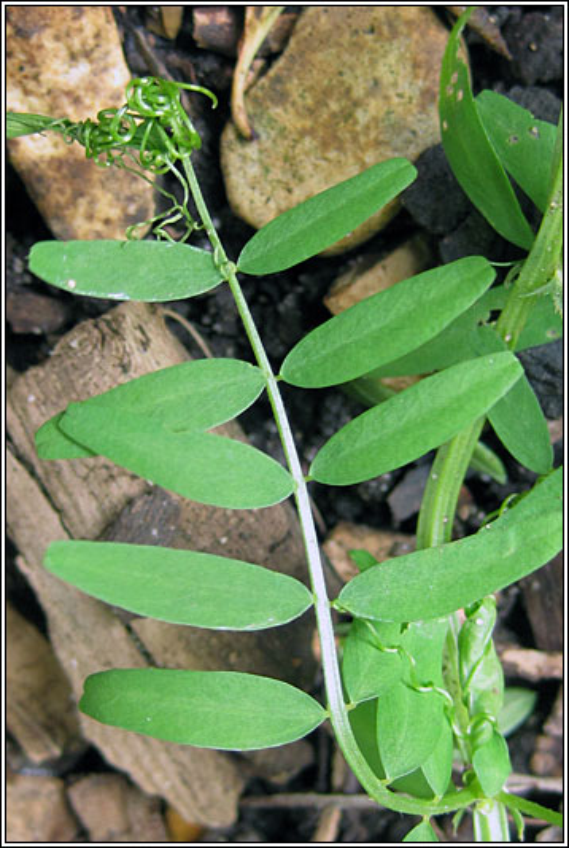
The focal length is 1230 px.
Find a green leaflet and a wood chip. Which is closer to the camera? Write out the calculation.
Green leaflet: at (178, 583), depth ≈ 9.2 cm
Wood chip: at (142, 524), depth ≈ 11.8 cm
Compare the depths: 9.2 < 11.8
Closer to the camera: green leaflet
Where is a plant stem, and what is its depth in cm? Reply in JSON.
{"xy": [313, 559], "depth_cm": 10.0}
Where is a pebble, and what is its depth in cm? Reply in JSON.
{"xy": [336, 108], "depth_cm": 12.2}
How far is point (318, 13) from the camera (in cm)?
12.2
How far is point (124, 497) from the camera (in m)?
0.119
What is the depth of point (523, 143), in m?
0.113
